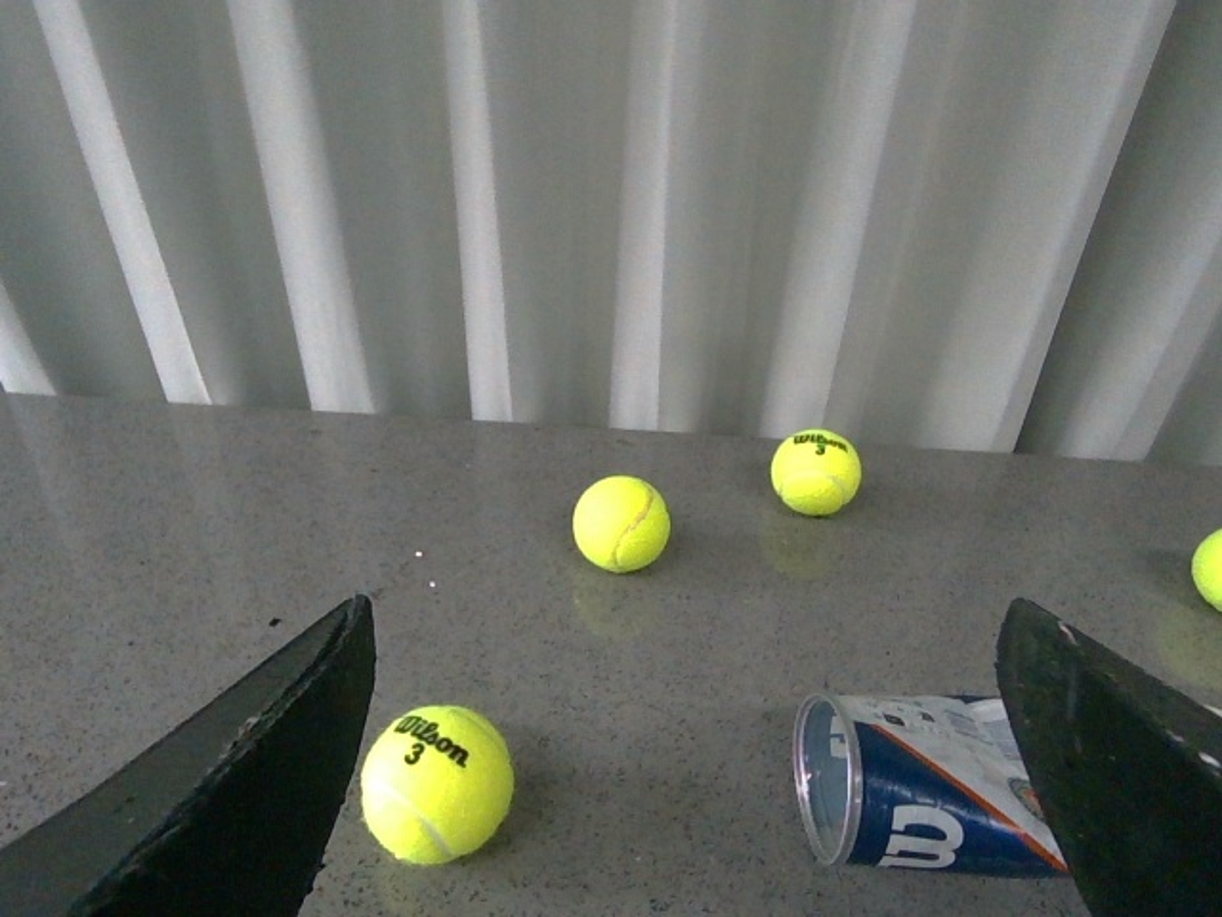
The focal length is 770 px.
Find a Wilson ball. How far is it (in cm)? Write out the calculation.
Pixel: (438, 782)
Opposite edges: (437, 705), (437, 864)
Size in the image = 864 − 705 = 159 px
Real size ≈ 6.6 cm
Depth = focal length × real size / size in the image = 770 × 6.6 / 159 = 32.0 cm
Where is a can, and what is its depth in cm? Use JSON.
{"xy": [927, 780], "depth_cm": 30.8}
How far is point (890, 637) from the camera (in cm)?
49.6
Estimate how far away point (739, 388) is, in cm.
71.8
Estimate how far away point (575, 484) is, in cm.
63.8
